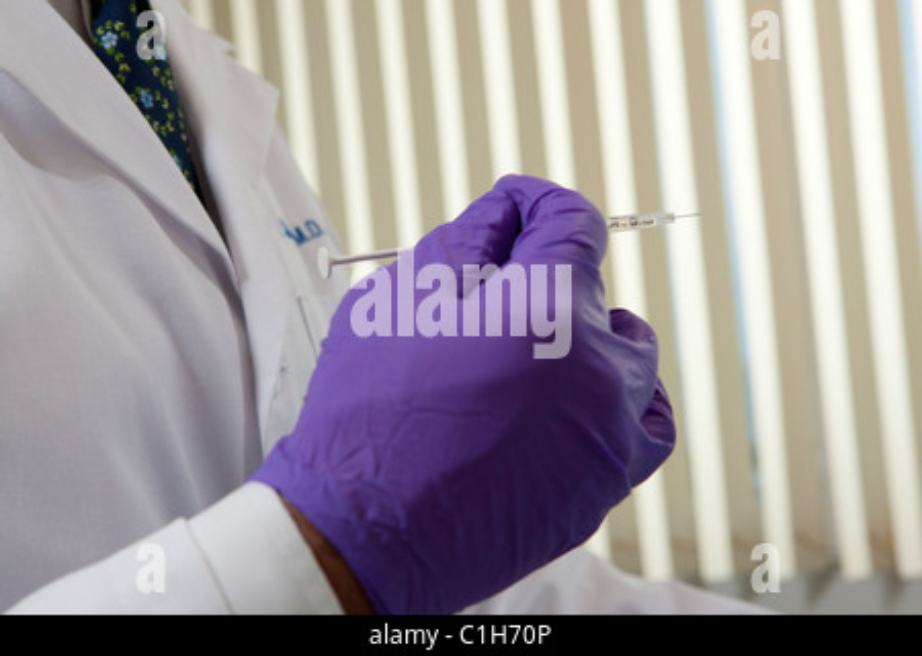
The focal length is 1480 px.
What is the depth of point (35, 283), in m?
0.502
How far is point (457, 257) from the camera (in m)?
0.482
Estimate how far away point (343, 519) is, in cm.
42.2
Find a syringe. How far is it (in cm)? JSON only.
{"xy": [613, 224], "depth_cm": 54.9}
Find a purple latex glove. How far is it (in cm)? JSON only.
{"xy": [476, 411], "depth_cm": 43.1}
